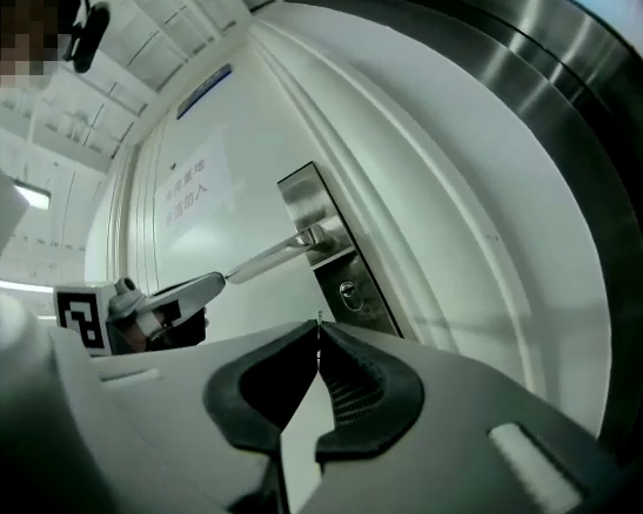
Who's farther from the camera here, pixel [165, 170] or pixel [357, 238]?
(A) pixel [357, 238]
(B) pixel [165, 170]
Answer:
(B)
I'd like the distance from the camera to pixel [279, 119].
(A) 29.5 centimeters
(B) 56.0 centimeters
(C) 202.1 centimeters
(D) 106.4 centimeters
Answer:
(A)
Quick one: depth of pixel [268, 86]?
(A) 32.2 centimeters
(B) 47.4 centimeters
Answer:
(A)
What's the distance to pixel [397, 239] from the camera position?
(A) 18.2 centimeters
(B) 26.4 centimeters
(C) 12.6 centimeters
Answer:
(A)
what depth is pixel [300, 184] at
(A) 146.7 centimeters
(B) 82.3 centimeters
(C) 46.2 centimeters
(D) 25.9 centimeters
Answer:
(D)
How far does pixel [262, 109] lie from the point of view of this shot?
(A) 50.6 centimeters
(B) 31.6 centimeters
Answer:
(B)
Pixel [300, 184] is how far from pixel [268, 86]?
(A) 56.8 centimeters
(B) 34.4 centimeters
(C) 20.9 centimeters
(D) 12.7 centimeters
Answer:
(B)
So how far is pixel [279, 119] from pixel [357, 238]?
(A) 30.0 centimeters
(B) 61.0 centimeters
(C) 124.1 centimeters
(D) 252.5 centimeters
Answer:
(A)
